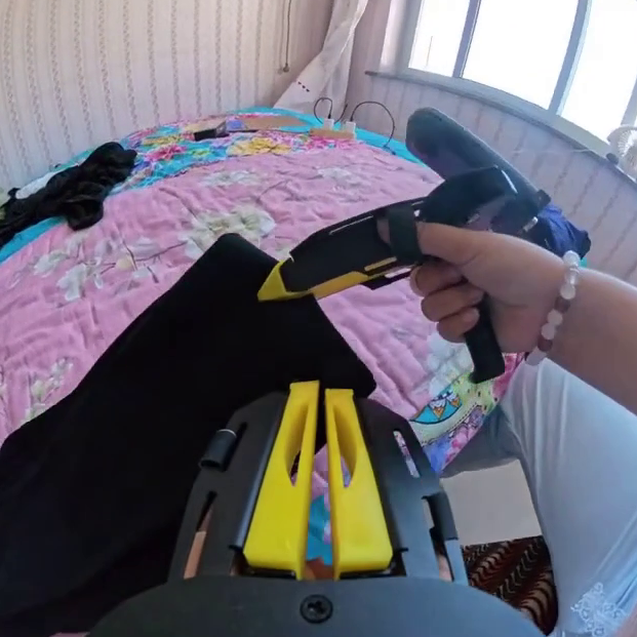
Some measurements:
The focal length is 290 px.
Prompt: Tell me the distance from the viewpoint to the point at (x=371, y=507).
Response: I'd estimate 6.3 cm.

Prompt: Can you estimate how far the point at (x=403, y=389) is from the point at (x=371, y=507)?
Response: About 25.9 cm.

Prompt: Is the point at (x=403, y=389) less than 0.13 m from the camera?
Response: no

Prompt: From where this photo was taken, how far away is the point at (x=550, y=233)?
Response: Estimated at 51.7 cm.

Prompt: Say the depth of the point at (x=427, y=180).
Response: Close to 83.9 cm.

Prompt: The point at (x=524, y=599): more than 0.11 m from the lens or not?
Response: yes

